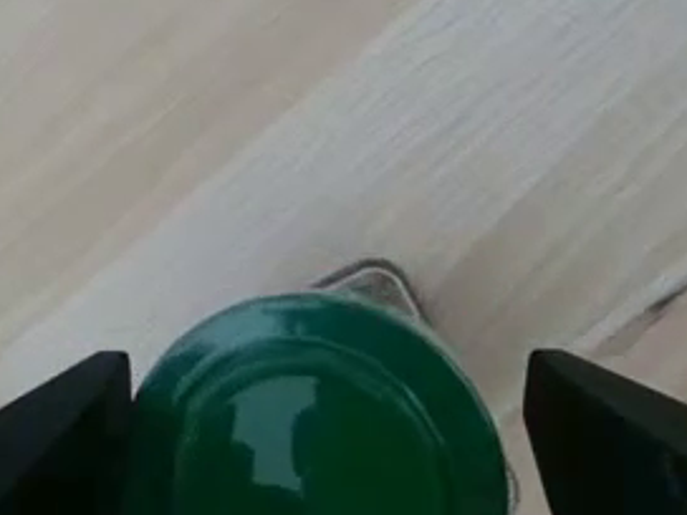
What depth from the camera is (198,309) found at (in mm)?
199

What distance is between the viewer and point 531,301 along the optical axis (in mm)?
192

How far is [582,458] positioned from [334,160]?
115mm

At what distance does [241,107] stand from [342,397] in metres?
0.122

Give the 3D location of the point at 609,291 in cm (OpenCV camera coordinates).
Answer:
(5.9, 0.8, 19.0)

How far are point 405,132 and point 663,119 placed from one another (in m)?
0.057

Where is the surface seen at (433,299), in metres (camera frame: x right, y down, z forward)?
(0.020, 0.010, 0.194)

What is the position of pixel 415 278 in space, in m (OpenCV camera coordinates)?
(0.016, 0.005, 0.194)

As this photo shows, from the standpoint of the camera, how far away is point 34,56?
0.669ft

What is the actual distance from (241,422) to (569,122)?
12.7cm

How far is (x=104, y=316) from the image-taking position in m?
0.201

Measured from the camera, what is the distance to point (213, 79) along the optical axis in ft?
0.655

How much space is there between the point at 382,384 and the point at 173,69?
0.436 ft

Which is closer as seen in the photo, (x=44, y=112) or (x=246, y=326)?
(x=246, y=326)

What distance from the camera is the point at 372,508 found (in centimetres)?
9.1

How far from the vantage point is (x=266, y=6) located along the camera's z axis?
0.651 feet

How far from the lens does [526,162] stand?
7.57 inches

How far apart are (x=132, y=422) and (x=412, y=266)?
0.352 ft

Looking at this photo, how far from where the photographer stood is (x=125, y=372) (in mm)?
102

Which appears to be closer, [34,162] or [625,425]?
[625,425]

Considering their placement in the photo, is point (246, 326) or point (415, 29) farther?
point (415, 29)
